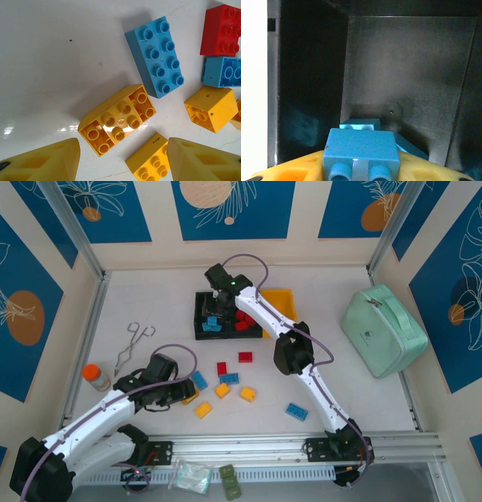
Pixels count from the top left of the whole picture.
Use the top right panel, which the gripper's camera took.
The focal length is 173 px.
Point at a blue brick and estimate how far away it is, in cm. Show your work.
Position in the image: (360, 152)
Endpoints: (323, 163), (399, 163)
Apparent size = 399 − 323 = 76 px
Physical size ≈ 3.2 cm
Depth = focal length × physical size / apparent size = 173 × 3.2 / 76 = 7.3 cm
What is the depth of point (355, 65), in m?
0.16
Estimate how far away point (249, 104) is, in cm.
22.8
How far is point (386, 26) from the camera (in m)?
0.14
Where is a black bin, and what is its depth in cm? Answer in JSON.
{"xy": [411, 66], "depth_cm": 13.8}
